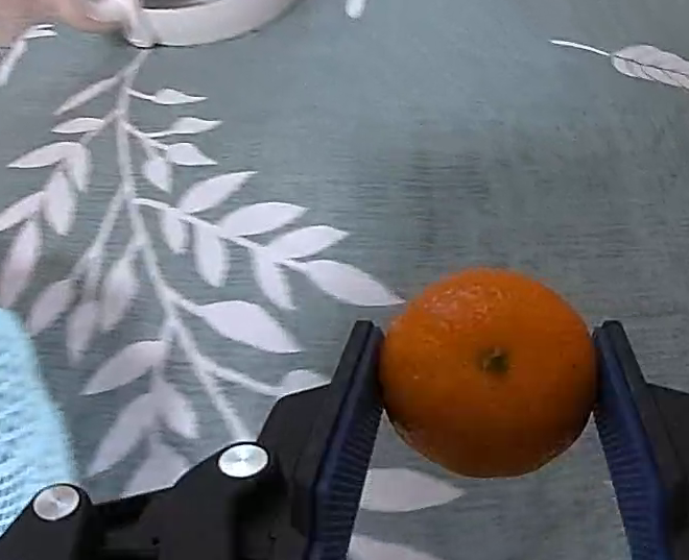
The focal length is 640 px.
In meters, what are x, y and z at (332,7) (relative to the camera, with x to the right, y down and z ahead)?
(-0.013, -0.178, 0.400)

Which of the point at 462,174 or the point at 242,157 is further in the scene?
the point at 242,157

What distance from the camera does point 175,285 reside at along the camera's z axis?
264 millimetres

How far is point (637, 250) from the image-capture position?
24.5 cm

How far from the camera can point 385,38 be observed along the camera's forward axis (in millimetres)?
368

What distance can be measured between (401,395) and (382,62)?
279mm

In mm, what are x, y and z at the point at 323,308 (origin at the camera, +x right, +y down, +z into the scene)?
(-8, 11, 249)

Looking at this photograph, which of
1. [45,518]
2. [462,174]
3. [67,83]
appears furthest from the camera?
[67,83]

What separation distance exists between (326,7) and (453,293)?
13.50 inches

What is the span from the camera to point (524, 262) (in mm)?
250

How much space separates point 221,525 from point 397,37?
34.5 cm

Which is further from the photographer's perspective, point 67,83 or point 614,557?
point 67,83

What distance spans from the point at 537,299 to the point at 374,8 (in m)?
0.335

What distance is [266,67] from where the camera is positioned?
361 millimetres

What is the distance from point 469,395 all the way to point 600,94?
26.4 centimetres

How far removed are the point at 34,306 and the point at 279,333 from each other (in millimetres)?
113

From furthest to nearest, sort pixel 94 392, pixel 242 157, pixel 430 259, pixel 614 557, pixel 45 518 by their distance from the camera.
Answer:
pixel 242 157, pixel 430 259, pixel 94 392, pixel 614 557, pixel 45 518

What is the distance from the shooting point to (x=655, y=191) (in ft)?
0.864

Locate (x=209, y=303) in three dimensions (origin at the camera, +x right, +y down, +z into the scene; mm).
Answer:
(-55, 11, 256)

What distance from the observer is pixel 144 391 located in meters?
0.232

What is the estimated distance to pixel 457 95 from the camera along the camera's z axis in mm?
322

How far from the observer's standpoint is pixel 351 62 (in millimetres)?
355

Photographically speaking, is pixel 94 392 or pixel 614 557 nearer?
pixel 614 557
